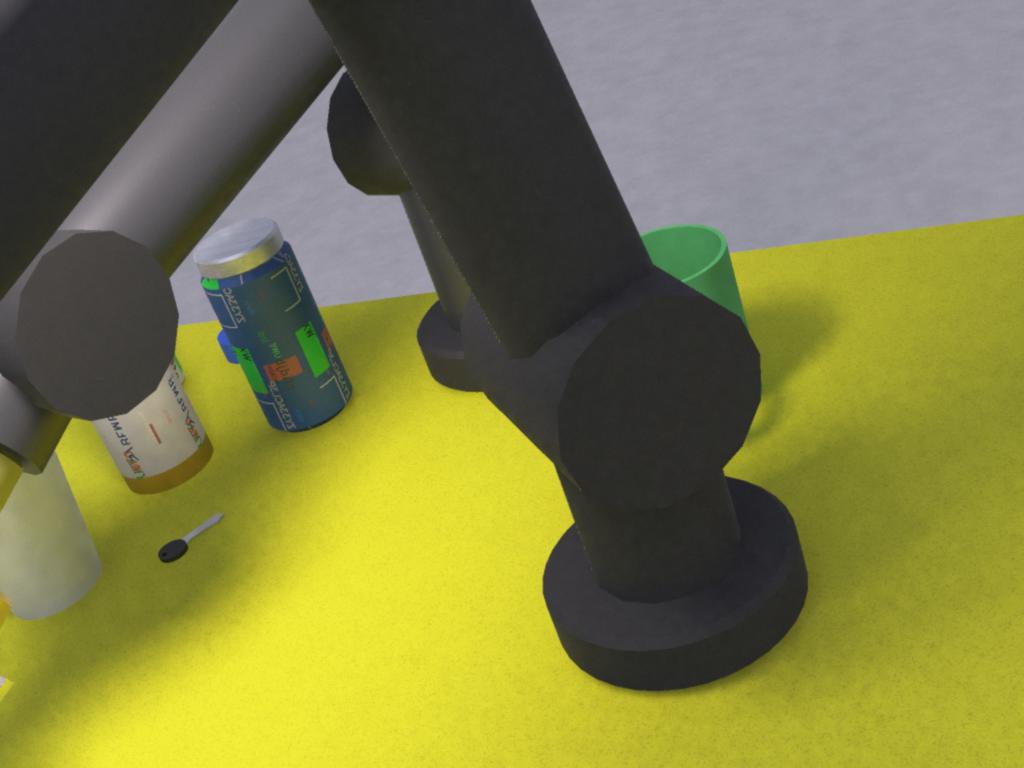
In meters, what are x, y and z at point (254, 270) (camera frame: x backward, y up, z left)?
(-0.911, 0.076, 0.173)

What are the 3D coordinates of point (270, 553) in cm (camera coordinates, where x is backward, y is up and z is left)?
(-86.0, -10.7, 15.3)

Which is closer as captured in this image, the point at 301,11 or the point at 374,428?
the point at 301,11

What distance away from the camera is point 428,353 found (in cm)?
95.2

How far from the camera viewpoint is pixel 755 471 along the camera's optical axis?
77.9 centimetres

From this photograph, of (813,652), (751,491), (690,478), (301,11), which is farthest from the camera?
(301,11)

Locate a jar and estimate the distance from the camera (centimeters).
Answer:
(273,324), 92.7 centimeters

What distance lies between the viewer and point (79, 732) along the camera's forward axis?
0.768 metres

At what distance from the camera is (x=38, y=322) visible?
629mm

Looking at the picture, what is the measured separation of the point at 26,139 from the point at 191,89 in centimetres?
36.0

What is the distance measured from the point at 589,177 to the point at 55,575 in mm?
492

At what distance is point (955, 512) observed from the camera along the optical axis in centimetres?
69.9

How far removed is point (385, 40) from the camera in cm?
50.3

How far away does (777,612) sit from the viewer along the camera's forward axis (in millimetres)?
649

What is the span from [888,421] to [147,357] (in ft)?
1.354

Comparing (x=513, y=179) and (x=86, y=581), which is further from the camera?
(x=86, y=581)

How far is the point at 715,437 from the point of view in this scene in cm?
60.3

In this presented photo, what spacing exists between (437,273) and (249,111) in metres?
0.228
